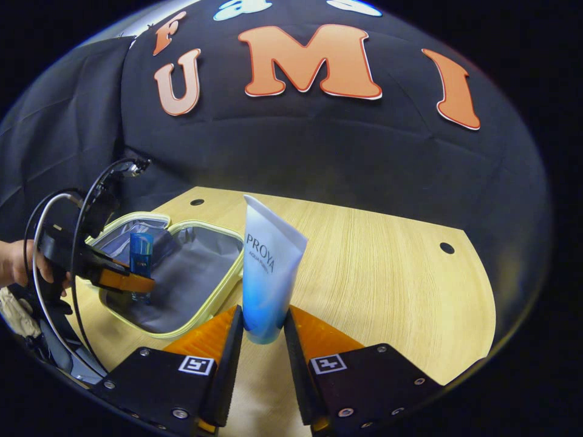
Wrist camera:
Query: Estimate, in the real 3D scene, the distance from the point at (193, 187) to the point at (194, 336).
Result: 80 cm or so.
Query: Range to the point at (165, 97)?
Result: Close to 48 cm.
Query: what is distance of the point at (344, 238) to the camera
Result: The camera is 47 cm from the point at (344, 238).
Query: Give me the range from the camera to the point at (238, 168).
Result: Approximately 63 cm.
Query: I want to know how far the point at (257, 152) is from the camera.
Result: The camera is 56 cm from the point at (257, 152).
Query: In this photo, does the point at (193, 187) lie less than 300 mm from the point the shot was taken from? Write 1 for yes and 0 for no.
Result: 0
